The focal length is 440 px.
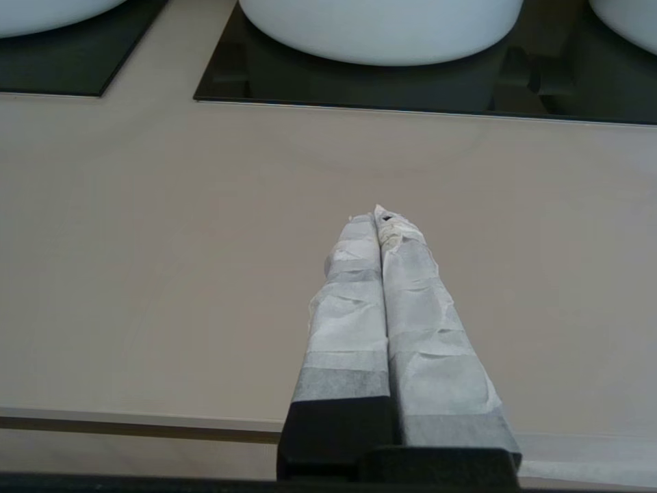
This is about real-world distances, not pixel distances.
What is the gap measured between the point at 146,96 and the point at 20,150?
4.01 inches

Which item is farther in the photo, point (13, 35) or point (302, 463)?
point (13, 35)

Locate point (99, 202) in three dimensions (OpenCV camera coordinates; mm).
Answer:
(-155, -30, 304)

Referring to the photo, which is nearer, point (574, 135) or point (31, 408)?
point (31, 408)

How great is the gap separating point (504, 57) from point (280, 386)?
14.30 inches

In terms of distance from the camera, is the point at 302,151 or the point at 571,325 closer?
the point at 571,325

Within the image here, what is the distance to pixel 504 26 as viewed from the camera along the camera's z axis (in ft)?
1.34

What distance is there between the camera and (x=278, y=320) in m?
0.25

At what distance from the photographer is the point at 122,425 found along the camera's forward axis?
0.700ft

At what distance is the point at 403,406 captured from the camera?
71 millimetres

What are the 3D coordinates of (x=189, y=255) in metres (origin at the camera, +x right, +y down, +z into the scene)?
(-0.086, 0.006, 0.275)

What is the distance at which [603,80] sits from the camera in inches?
15.19

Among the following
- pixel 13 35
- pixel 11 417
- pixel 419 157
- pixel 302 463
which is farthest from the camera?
pixel 13 35

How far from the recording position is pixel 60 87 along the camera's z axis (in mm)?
386

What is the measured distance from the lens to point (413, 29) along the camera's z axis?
372 mm

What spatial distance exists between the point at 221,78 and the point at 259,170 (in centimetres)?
12.4

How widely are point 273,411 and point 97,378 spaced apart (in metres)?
0.09

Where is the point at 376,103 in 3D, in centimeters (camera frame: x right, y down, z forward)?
(4.1, -12.0, 36.8)

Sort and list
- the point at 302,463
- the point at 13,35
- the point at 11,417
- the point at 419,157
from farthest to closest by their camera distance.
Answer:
the point at 13,35 > the point at 419,157 > the point at 11,417 > the point at 302,463

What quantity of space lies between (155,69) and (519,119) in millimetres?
316

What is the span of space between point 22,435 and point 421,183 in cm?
26.9

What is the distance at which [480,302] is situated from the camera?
0.25 meters

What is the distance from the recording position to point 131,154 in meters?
0.33
